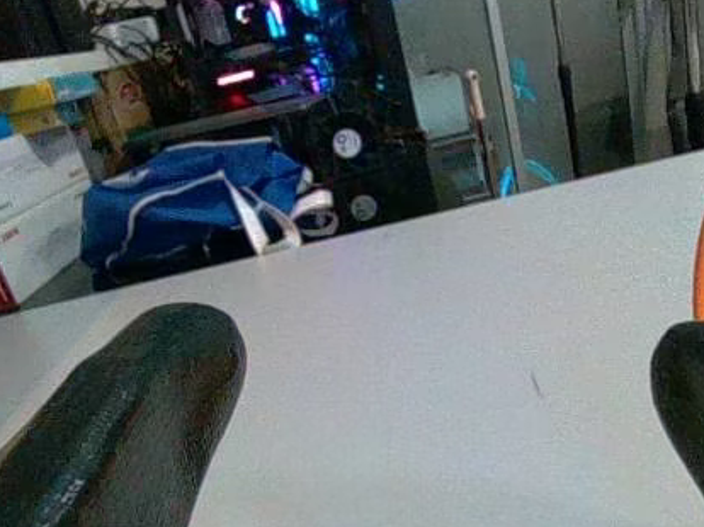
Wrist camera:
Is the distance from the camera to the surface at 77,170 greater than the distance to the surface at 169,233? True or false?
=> True
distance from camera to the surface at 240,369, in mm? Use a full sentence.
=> The surface at 240,369 appears at a camera distance of 108 mm.
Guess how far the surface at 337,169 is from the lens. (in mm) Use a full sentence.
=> The surface at 337,169 lies at roughly 1080 mm from the camera.
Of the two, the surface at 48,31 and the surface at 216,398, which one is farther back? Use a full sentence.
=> Measured from the camera, the farther of the surface at 48,31 and the surface at 216,398 is the surface at 48,31.
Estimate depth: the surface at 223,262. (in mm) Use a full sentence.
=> From the look of it, the surface at 223,262 is 921 mm from the camera.
